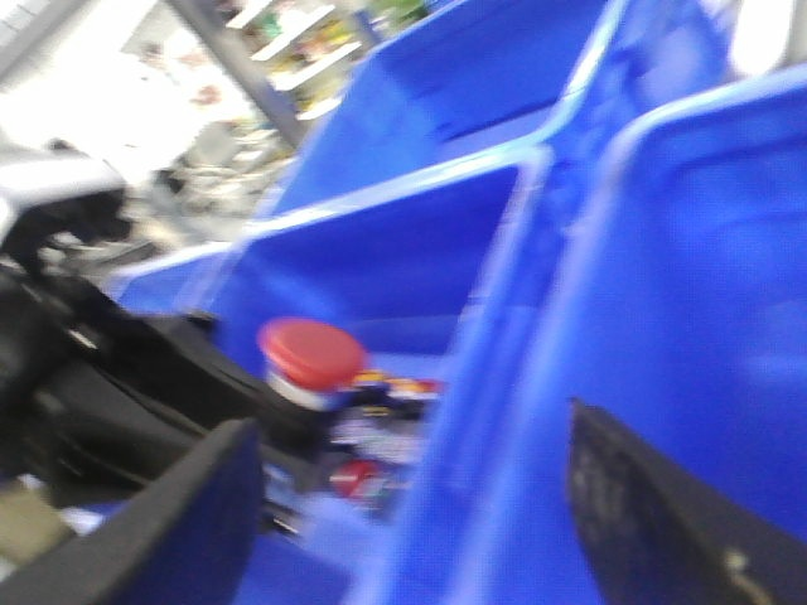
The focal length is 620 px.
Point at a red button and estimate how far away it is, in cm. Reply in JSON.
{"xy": [315, 353], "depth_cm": 20.6}
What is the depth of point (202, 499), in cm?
9.4
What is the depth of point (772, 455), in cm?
34.7
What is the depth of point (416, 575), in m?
0.281
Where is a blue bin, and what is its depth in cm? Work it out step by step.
Position in the image: (488, 74)
Endpoints: (336, 111), (723, 68)
Span in the image = √((723 - 336)² + (111 - 68)²) = 389 px
Real span ≈ 43.0 cm
Distance from the camera = focal length · real span / span in the image = 620 · 43.0 / 389 = 68.5 cm
